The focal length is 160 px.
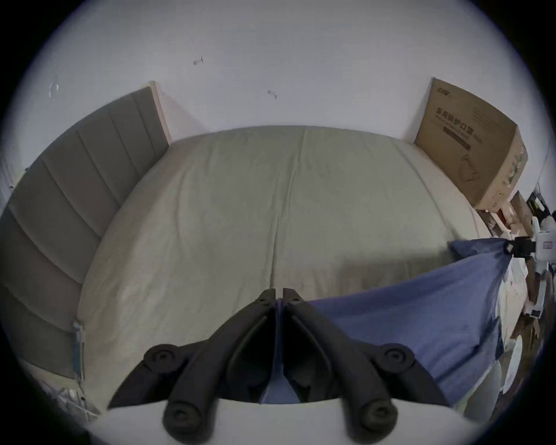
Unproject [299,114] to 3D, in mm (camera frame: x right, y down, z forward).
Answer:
(104, -545, 702)

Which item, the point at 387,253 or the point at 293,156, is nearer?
the point at 387,253

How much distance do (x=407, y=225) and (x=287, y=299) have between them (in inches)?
15.66

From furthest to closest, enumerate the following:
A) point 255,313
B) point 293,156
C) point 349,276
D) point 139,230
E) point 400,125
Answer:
point 400,125 → point 293,156 → point 139,230 → point 349,276 → point 255,313

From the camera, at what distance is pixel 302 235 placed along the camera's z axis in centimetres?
32.1

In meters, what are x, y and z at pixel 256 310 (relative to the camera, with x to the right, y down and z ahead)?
(-0.012, 0.048, 0.083)

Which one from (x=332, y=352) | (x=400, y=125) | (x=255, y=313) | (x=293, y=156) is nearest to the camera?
(x=332, y=352)

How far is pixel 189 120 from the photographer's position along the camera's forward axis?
26.65 inches

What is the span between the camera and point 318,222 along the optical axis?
1.110 ft

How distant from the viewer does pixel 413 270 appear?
0.841ft

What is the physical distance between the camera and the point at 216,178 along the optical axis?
0.449 metres

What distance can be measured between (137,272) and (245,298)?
0.256 meters

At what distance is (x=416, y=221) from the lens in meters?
0.335

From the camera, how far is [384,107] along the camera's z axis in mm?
626

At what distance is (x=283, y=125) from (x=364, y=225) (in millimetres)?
652

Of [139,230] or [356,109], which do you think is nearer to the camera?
[139,230]

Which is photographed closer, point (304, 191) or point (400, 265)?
point (400, 265)

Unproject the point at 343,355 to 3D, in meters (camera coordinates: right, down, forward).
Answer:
(0.024, 0.049, 0.045)

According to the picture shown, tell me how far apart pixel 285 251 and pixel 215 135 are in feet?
2.304

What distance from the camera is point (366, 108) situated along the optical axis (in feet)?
2.125

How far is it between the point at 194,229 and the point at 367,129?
959 mm

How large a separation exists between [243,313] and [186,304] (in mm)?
226

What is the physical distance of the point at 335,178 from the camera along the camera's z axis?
1.438 ft
